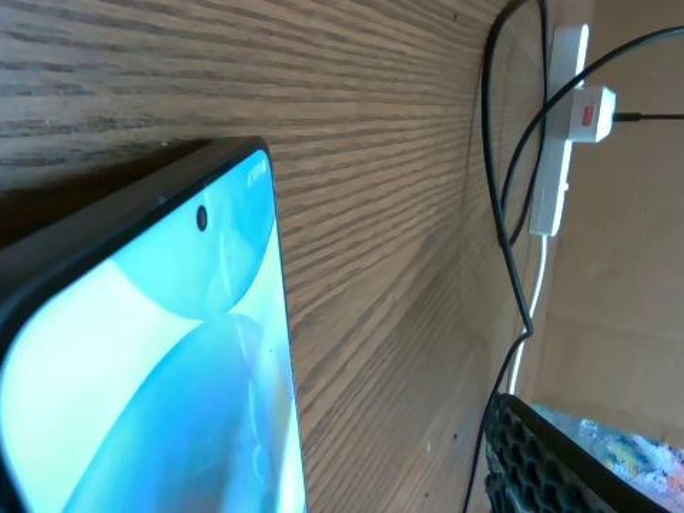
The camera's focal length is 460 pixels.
Along the viewing direction, how far away is point 627,463? Reply in plain English.
Answer: Looks like 37.1 inches.
what depth is point 458,305 at
Reply in plain English.
Answer: About 11.0 inches from the camera.
Estimate the camera's range to point 184,455. Reply in plain English.
Answer: It's 2.5 inches away.
For this image, determine the depth of point 136,150. Reply in plain English.
Answer: 2.9 inches, roughly.
Between point 627,463 and point 458,305, how far is it? Reply in plain English.
Answer: Close to 36.3 inches.
Find the depth of point 493,302. Reply in plain English.
Answer: It's about 15.0 inches away.
